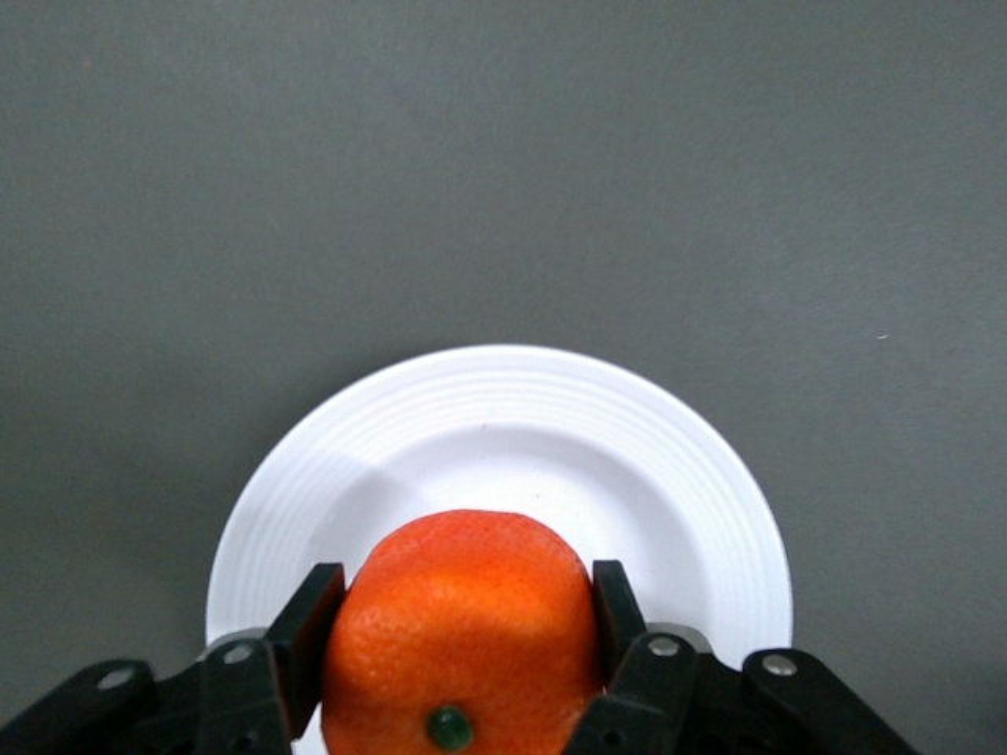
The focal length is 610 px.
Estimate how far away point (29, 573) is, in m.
0.254
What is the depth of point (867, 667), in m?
0.277
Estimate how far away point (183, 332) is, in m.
0.246
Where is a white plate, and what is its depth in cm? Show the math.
Pixel: (554, 436)
Opposite edges: (245, 487), (770, 512)
Size in the image = sqrt((770 - 245)**2 + (512 - 487)**2) = 526 px
True size ~ 19.7 cm
Distance = focal length * true size / size in the image = 610 * 19.7 / 526 = 22.8 cm
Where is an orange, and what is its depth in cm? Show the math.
Pixel: (463, 640)
Opposite edges: (332, 632), (595, 632)
Size in the image = 595 - 332 = 263 px
True size ~ 5.7 cm
Distance = focal length * true size / size in the image = 610 * 5.7 / 263 = 13.2 cm
